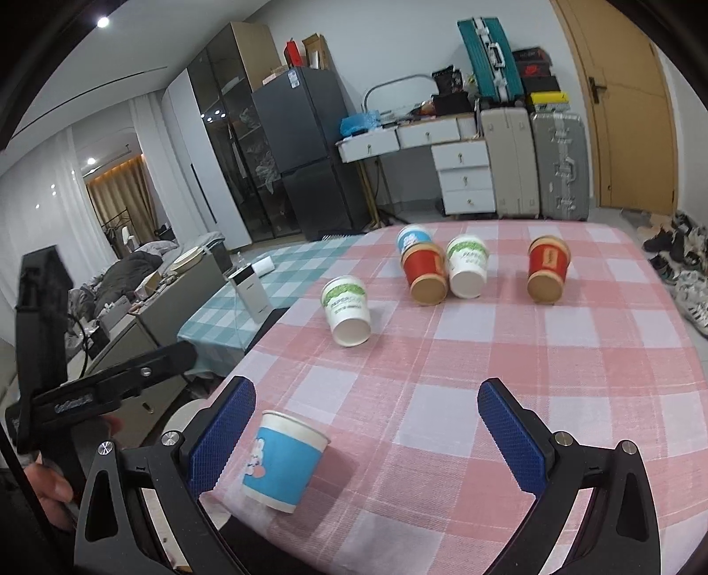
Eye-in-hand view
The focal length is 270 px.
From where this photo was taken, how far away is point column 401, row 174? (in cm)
I'd estimate 210 centimeters.
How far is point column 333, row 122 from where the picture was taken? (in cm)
Depth: 172 centimeters.
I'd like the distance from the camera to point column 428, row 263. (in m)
Looks like 0.39 meters.
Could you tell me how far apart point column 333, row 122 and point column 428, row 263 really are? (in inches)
I'd say 75 inches.
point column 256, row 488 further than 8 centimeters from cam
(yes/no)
yes
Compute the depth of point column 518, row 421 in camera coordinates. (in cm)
About 8 centimeters from the camera.
